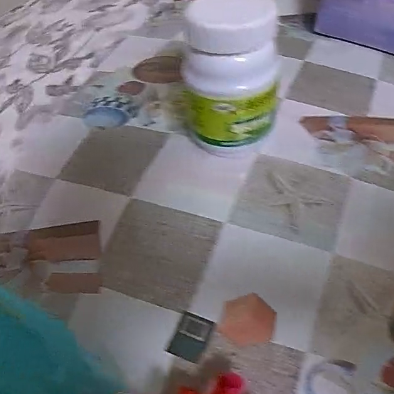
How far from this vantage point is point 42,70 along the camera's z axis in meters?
0.378

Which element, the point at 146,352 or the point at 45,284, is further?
the point at 45,284

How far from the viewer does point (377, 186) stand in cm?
23.8

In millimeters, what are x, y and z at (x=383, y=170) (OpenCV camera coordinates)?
(126, -23, 245)

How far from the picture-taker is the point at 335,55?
332mm

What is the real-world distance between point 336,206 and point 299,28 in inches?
9.06

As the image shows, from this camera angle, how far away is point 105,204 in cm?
25.5

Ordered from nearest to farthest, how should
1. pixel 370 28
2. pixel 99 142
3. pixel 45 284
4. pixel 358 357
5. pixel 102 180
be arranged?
pixel 358 357 < pixel 45 284 < pixel 102 180 < pixel 99 142 < pixel 370 28

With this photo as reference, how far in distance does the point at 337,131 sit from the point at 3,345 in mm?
250

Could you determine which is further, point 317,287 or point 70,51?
point 70,51

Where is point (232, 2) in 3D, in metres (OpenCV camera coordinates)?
(0.012, -0.111, 0.200)

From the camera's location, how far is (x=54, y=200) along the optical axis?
10.43 inches

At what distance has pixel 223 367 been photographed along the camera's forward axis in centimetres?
18.3

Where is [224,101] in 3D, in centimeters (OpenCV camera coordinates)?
(1.3, -5.6, 22.0)

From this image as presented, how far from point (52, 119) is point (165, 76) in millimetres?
103

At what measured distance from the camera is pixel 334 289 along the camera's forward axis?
7.83 inches

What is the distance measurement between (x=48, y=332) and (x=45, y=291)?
0.373ft

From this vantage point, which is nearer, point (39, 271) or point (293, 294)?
point (293, 294)

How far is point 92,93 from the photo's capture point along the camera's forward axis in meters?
0.334

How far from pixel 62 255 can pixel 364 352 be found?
19.1 centimetres

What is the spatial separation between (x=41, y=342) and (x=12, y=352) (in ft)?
0.038

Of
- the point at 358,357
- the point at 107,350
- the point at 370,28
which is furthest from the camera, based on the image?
the point at 370,28

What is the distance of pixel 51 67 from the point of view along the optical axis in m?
0.378
